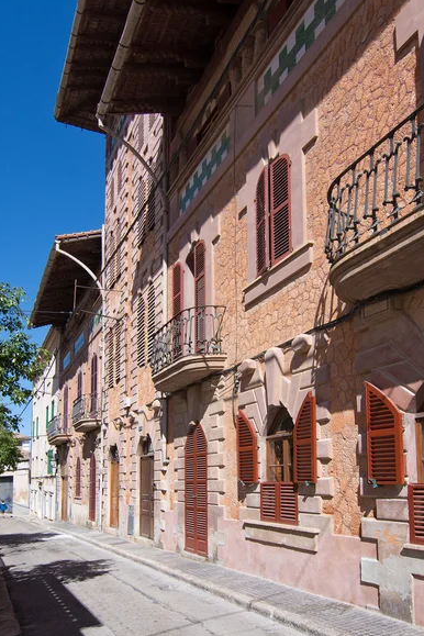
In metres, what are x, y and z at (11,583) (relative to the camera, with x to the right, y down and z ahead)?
(-3.64, 4.83, 13.58)

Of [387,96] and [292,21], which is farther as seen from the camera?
[292,21]

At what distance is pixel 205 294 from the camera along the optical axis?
1485 centimetres

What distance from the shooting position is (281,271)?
11.2 metres

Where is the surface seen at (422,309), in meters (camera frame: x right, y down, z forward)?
(2.20, -0.09, 7.81)

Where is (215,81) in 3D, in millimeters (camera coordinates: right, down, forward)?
(79, -4833, 15270)

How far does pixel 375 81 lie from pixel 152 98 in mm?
9303

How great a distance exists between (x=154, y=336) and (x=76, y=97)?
9431 millimetres

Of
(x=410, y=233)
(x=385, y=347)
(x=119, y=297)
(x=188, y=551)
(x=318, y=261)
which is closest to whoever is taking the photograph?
(x=410, y=233)

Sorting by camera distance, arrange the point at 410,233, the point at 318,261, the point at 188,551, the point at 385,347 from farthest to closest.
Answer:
the point at 188,551
the point at 318,261
the point at 385,347
the point at 410,233

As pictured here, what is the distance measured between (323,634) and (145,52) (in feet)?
39.4

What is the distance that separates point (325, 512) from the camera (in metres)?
9.62

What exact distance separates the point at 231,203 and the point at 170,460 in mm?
6428

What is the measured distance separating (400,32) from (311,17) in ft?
8.60

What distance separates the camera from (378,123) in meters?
8.94

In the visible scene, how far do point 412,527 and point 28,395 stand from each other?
25.2 ft

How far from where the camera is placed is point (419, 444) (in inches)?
310

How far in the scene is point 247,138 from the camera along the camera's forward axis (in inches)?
508

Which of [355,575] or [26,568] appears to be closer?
[355,575]

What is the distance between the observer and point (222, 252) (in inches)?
558

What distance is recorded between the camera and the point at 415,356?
7899 millimetres

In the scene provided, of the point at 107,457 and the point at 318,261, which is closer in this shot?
the point at 318,261

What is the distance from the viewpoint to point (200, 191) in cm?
1551
